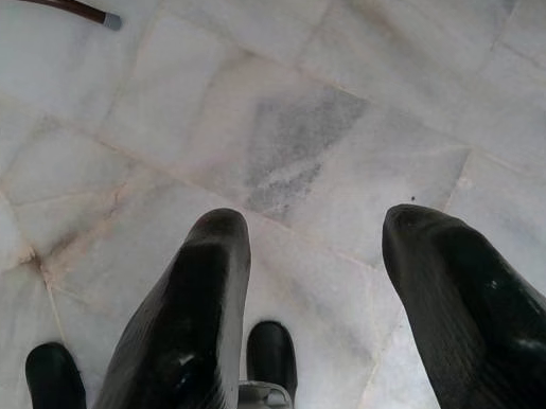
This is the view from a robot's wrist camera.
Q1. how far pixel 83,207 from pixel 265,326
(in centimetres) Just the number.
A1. 35.8

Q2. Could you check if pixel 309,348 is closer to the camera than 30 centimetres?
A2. No

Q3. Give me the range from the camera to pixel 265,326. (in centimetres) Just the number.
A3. 64.9

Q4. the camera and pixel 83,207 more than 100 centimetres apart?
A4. No

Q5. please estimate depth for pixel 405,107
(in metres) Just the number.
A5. 0.705

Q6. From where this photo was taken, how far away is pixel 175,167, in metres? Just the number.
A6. 0.710

